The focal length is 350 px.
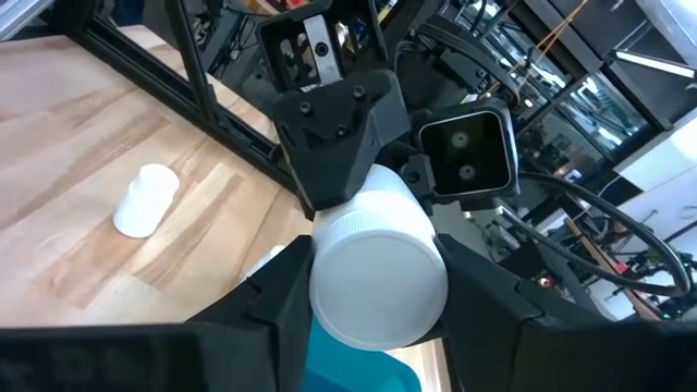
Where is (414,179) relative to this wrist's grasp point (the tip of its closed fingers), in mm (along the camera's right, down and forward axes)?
(26, -27, 77)

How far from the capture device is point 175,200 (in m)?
0.422

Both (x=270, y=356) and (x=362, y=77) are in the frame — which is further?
(x=362, y=77)

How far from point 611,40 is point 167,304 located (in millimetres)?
4856

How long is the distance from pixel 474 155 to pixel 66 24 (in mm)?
593

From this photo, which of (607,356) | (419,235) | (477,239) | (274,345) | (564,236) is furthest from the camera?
(477,239)

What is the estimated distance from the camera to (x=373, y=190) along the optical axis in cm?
11.0

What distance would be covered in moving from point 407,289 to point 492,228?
4.470m

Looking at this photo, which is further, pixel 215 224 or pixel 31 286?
pixel 215 224

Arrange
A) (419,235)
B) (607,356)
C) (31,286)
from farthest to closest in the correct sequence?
(31,286), (419,235), (607,356)

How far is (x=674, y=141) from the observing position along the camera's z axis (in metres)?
3.883

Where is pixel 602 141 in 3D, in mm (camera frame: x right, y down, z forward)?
(3081, -638, 4182)

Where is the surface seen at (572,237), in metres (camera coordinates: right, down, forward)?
(2.210, 0.422, 3.408)

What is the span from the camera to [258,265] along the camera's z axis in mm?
429

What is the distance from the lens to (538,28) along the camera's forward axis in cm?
383.8

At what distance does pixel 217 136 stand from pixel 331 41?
17.25 inches

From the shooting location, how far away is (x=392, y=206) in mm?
99

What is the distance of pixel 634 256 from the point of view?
9.947ft

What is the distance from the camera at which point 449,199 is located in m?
0.201

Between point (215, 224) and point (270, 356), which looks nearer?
point (270, 356)

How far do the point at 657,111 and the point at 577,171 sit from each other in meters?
1.015

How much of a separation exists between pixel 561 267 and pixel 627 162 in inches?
79.27

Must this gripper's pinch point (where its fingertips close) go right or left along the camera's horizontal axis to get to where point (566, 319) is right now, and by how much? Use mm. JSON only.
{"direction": "right", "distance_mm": 27}

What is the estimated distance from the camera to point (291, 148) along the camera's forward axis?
0.137 m

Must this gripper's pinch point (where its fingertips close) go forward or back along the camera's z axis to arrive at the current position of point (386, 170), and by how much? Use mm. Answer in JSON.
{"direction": "forward", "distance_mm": 34}

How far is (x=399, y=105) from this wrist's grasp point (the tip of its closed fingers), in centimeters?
7.5

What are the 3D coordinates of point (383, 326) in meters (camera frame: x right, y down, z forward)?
(0.010, 0.034, 0.092)
